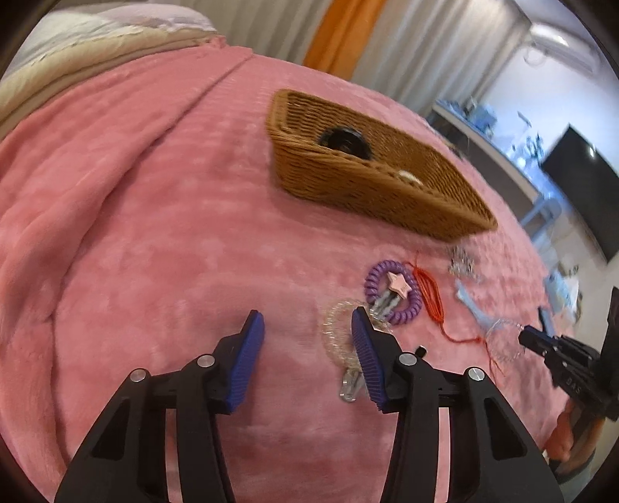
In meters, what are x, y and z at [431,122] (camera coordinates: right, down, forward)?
(1.203, -1.316, 1.838)

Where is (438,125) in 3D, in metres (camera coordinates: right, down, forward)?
(1.290, -1.309, 1.857)

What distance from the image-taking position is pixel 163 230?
134 millimetres

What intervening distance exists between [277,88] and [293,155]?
1.413 ft

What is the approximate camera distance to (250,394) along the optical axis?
9.8 cm

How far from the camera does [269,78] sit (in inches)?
20.07

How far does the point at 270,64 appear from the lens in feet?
2.424

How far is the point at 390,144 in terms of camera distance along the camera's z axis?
0.312m

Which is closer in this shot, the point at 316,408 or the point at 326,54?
the point at 316,408

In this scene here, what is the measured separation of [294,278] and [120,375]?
0.118m

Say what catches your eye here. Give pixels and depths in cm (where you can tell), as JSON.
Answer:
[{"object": "pink star", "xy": [399, 284], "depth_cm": 17.3}, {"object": "red cord", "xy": [430, 300]}, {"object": "brown wicker basket", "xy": [371, 182], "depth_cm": 17.6}, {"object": "dark screen", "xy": [580, 186]}, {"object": "clear coil band", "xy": [339, 337]}]

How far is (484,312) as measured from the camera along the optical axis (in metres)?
0.205

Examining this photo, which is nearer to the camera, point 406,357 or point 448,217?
point 406,357

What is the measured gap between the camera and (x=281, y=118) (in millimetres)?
165

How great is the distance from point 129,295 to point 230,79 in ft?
1.720

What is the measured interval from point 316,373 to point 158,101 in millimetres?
353

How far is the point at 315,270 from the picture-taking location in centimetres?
16.1

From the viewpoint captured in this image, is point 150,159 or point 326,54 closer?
point 150,159
